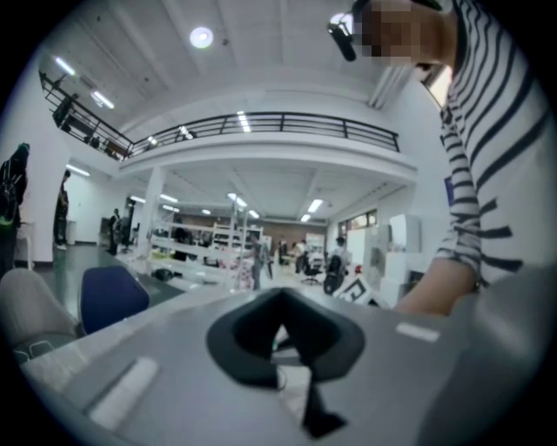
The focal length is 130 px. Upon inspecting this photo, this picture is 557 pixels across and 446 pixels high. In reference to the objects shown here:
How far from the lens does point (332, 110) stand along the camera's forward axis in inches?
93.17

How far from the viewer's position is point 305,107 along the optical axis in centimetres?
241.5

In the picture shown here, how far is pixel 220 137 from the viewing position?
1.975 meters

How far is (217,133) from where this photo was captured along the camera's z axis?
7.573 ft

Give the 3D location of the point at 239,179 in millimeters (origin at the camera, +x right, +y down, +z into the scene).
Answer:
(-993, -1116, 3138)

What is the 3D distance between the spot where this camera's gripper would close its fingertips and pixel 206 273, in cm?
254.3

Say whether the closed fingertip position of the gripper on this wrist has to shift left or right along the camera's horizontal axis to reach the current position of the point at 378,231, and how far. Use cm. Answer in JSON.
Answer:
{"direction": "right", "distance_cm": 213.7}

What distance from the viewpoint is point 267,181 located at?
3.437 meters

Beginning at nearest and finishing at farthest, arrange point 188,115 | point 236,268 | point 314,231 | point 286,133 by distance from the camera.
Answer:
point 286,133, point 236,268, point 188,115, point 314,231

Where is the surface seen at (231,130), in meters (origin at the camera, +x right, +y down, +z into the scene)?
(-1.018, -1.970, 2.346)

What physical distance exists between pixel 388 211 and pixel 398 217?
81.2cm

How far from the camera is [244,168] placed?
2842 millimetres

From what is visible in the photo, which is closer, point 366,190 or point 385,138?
point 385,138

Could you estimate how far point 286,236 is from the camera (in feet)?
21.021

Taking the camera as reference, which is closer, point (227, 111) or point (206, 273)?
point (206, 273)

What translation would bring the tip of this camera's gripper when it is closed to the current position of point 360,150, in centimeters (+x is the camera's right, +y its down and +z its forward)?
(131.0, -123.6, 165.4)

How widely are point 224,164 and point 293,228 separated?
4816mm

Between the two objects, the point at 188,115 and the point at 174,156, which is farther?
the point at 188,115

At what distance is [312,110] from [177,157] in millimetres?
3083

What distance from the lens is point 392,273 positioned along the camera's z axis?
184.5cm

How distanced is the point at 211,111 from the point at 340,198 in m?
5.618

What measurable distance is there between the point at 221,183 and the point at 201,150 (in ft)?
5.617

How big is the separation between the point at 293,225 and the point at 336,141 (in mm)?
4890

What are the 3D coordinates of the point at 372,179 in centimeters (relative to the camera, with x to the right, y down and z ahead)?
(216.1, -102.2, 257.1)

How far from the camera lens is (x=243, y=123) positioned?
233.7 cm

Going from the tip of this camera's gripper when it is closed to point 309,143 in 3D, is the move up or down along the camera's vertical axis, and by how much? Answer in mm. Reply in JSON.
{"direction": "up", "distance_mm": 1311}

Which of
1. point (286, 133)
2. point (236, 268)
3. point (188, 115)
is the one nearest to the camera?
point (286, 133)
